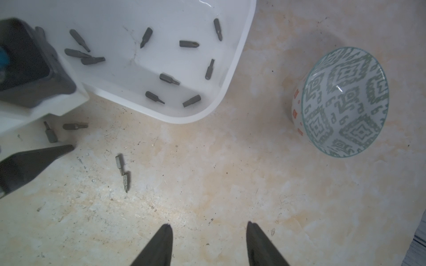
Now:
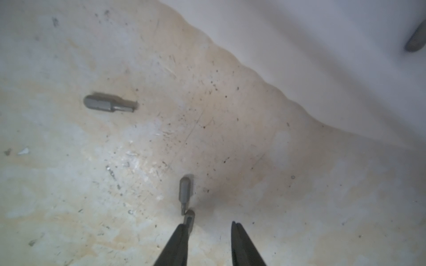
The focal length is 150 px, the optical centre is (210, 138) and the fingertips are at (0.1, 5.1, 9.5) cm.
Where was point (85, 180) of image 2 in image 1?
[67, 166]
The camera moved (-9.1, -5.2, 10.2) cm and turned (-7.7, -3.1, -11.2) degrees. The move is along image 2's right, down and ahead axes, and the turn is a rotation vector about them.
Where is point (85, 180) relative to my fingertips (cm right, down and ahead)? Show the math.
In image 1: (67, 166)
Lens distortion: small
Without the rotation = (67, 166) rotated by (7.7, 3.1, 11.2) degrees = (82, 119)
Shift in y = 119 - 180 = -61 px
Pixels from centre = 119 - 138 = -19 px
Depth = (focal length × move down - pixels from centre × move ahead) / shift = (150 × (-5.2) - (-19) × 10.2) / (-61) = (-780 - (-193.8)) / (-61) = -586.2 / (-61) = 9.6 cm
Right of the camera ≈ -8.0 cm
Down from the camera ≈ 2.5 cm
Offset = (right, down, depth) - fingertips = (-8.0, 2.5, 9.6) - (0.1, 5.1, 9.5) = (-8.1, -2.6, 0.1) cm
Between the fingers? no
